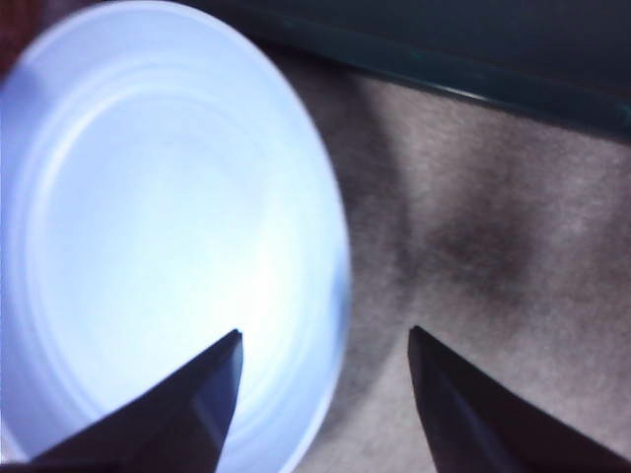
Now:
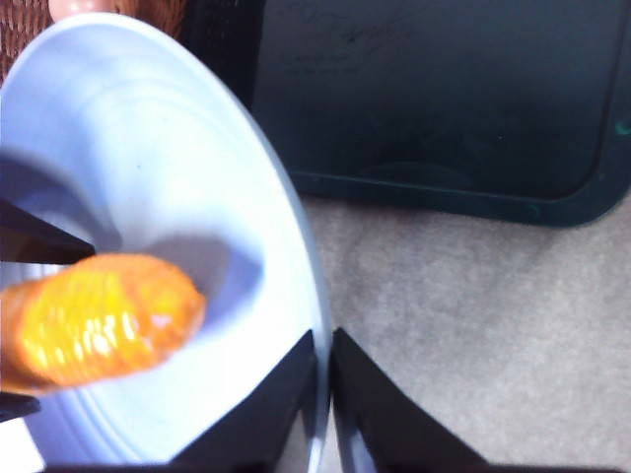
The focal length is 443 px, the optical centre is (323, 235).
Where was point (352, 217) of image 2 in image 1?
[332, 93]
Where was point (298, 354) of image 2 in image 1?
on the gripper
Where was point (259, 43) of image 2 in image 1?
out of view
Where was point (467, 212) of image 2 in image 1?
[513, 106]
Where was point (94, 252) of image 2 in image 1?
out of view
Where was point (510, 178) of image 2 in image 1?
[590, 63]
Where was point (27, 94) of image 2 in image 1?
out of view
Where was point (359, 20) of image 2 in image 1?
out of view
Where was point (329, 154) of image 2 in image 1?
out of view
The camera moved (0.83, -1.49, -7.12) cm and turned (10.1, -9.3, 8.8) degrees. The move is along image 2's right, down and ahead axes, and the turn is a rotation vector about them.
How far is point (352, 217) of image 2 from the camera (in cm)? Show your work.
Match in image 1: (332, 93)
Lens distortion: small
Corrected for the turn = (332, 93) rotated by (-10.1, 9.3, -8.8) degrees = (387, 169)
Disparity in y = 169 - 217 = -48 px
Pixels from centre = 169 - 235 = -66 px
Depth = (focal length · move down - pixels from centre · move ahead) / disparity = (443 · (-1.49) - (-66) · (-7.12)) / (-48) = (-660.07 - 469.92) / (-48) = -1129.99 / (-48) = 23.5 cm
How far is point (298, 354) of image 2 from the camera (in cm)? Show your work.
Match in image 1: it moves with the camera, so can't triangulate
Depth by eye ≈ 10.4 cm
